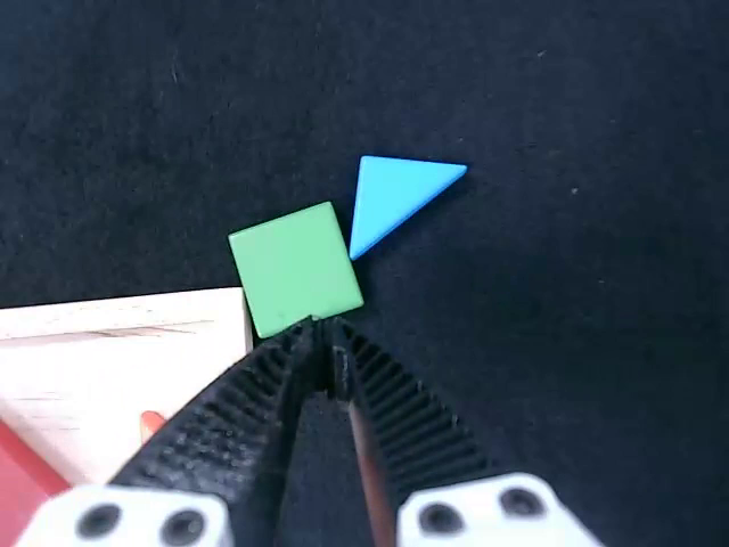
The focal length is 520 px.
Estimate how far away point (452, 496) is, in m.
0.078
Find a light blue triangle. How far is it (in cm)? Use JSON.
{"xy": [393, 194], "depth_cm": 16.8}
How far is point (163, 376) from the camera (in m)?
0.174
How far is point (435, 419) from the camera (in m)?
0.096
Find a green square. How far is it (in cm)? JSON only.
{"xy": [294, 268], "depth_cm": 16.7}
